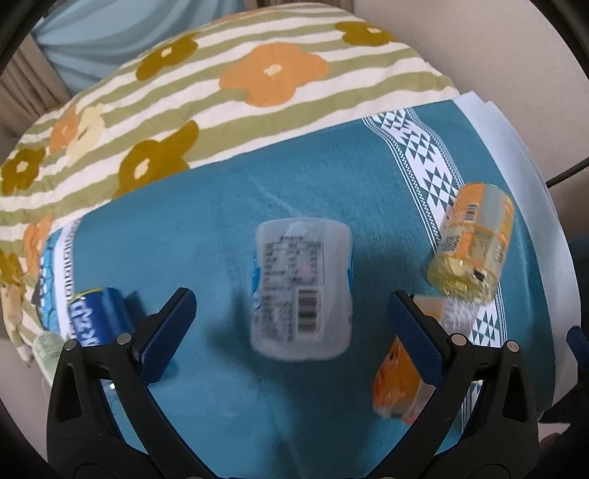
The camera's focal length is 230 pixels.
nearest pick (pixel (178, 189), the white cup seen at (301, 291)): The white cup seen at (301, 291)
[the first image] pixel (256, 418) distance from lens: 0.13 meters
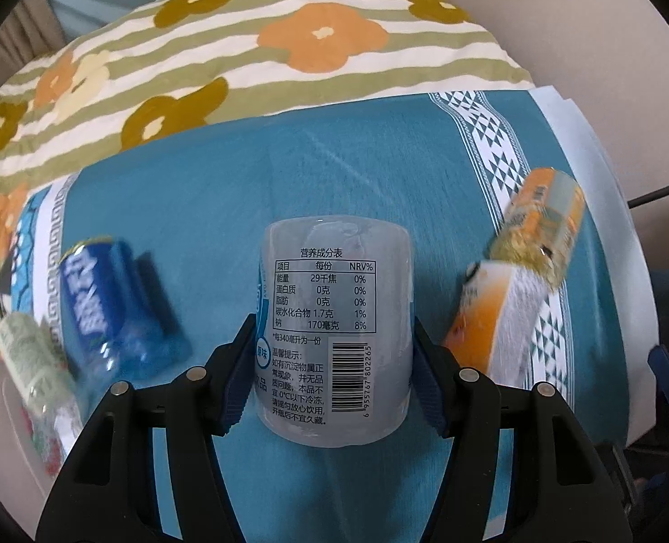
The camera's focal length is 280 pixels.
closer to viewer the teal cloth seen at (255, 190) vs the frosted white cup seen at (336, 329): The frosted white cup
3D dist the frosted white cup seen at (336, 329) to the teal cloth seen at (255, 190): 0.15 meters
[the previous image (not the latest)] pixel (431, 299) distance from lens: 0.11 meters
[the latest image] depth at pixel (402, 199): 0.19 meters
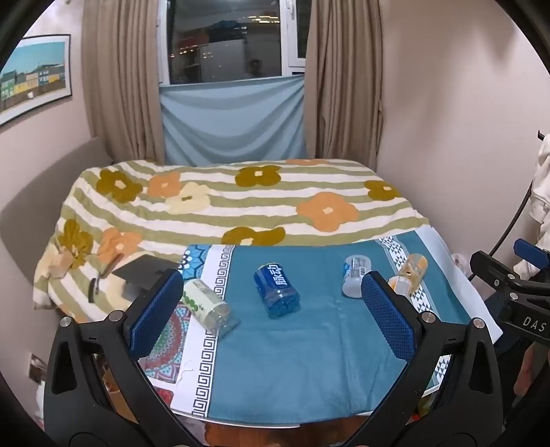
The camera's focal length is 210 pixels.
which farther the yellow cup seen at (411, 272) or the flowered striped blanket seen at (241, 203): The flowered striped blanket
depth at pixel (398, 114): 1.11 meters
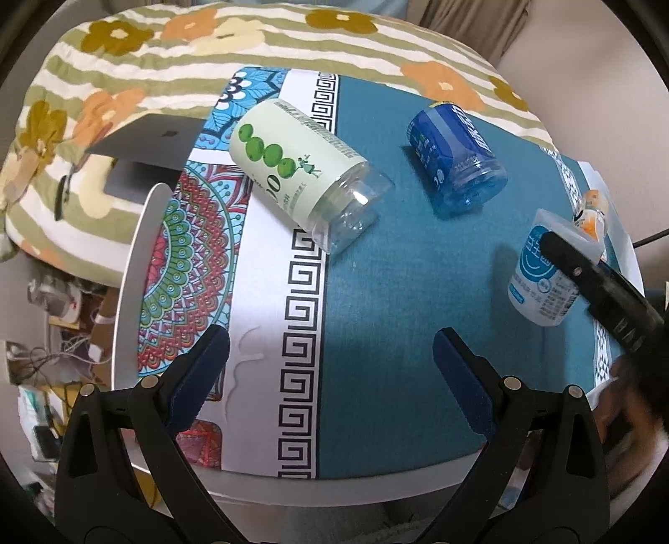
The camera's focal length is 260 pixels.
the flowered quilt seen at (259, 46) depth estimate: 0.54 meters
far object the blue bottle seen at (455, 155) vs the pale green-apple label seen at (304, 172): The blue bottle
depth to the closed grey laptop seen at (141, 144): 0.32 meters
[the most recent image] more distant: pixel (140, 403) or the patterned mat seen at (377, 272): The patterned mat seen at (377, 272)
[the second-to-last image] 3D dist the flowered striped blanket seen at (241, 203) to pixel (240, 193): 0.09 meters
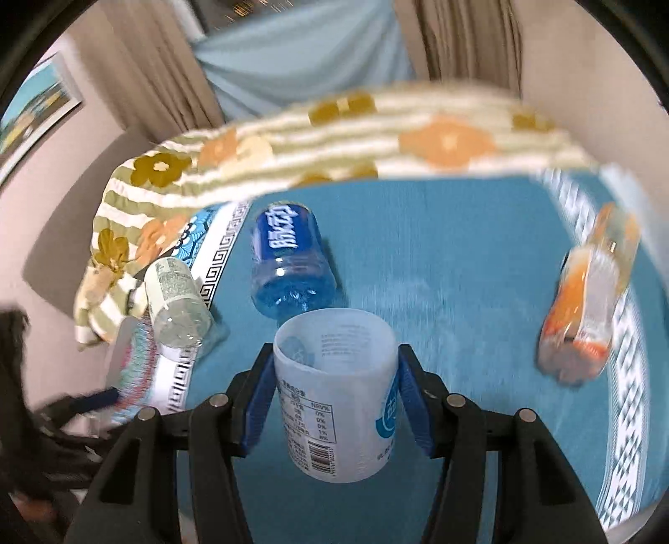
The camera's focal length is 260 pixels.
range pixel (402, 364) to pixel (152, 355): 0.30 meters
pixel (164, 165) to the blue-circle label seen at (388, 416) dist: 1.32 meters
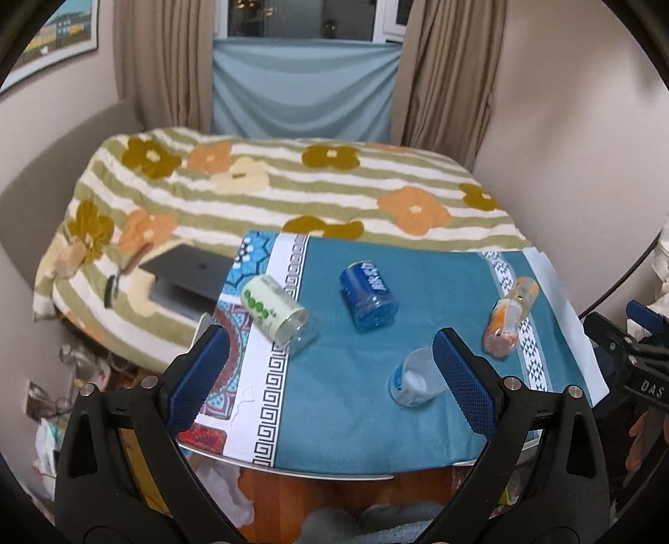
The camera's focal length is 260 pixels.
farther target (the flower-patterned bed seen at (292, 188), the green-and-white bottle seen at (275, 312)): The flower-patterned bed
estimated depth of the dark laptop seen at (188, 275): 0.56 meters
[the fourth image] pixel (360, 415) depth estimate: 0.15 meters
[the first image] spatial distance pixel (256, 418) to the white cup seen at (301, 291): 0.13 meters
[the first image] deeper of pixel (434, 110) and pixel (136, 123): Pixel (136, 123)
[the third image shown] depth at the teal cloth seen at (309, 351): 0.31 meters
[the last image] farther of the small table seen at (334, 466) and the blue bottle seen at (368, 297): The blue bottle
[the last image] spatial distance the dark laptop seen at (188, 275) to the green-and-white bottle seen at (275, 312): 0.36 meters
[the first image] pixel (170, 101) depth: 0.49 meters
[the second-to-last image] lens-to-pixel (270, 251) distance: 0.19 meters
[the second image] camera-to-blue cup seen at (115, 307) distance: 0.12 meters
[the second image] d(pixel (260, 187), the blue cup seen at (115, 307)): 0.13 meters
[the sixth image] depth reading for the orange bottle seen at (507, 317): 0.34 meters
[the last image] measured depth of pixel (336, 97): 1.35 meters
